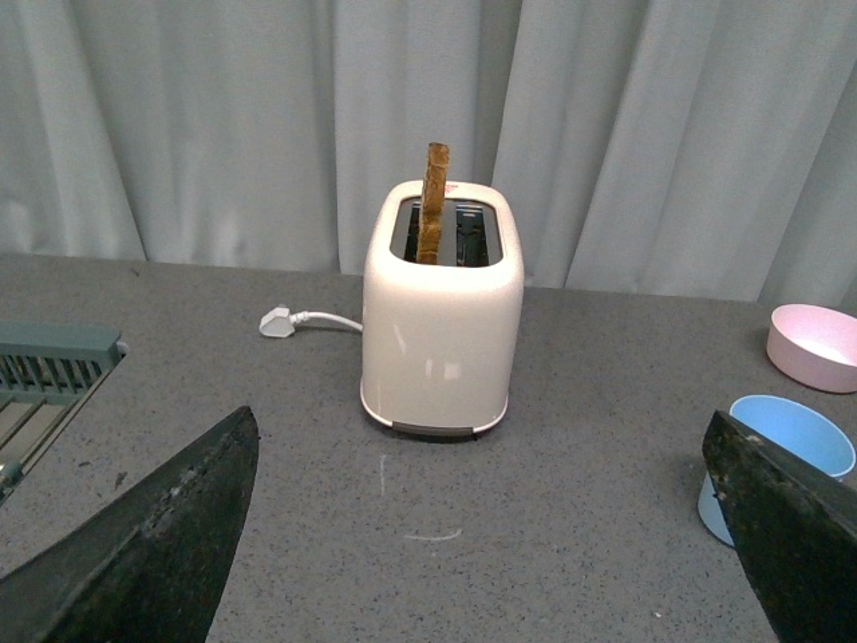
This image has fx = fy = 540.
[request] In image terms, is the blue cup left of the end effector?
[reply] Nope.
[request] What's the remaining forward stroke to the blue cup? No need to be exact.
[reply] Approximately 9 in.
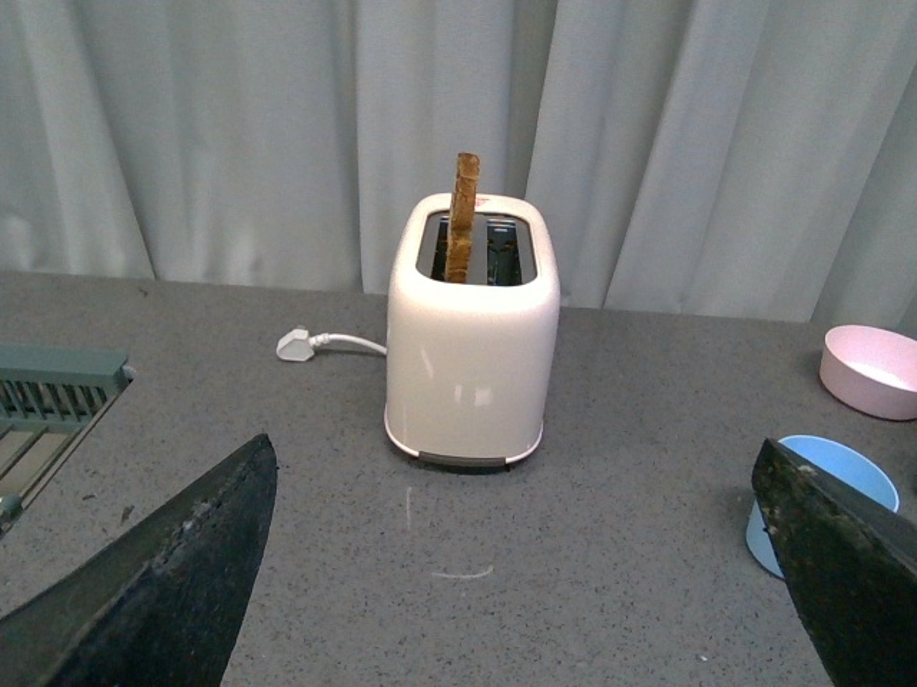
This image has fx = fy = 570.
[request] In image terms, is the blue cup left of the end effector?
[reply] Nope.
[request] What's the remaining forward stroke to the blue cup? No need to be exact.
[reply] Approximately 9 in.
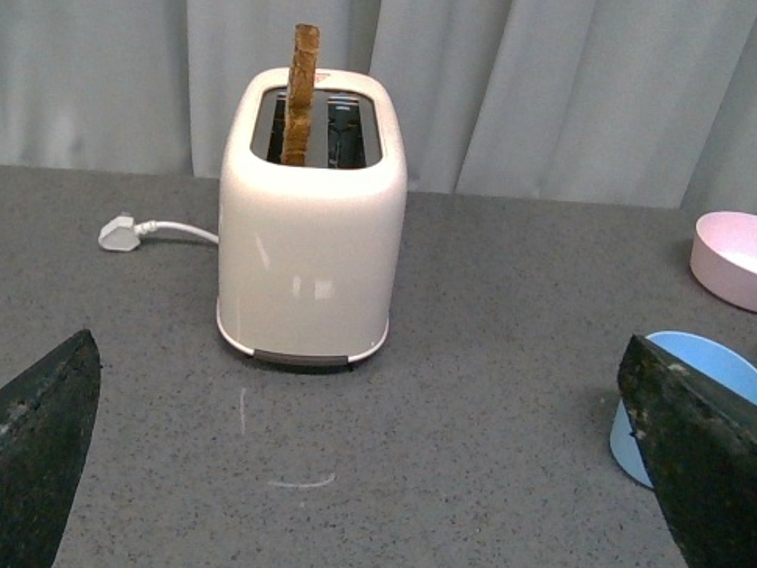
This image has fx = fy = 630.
[request] In image terms, is the blue cup left of the end effector?
[reply] Nope.
[request] What's the remaining forward stroke to the toaster? No need to be exact.
[reply] Approximately 11 in.
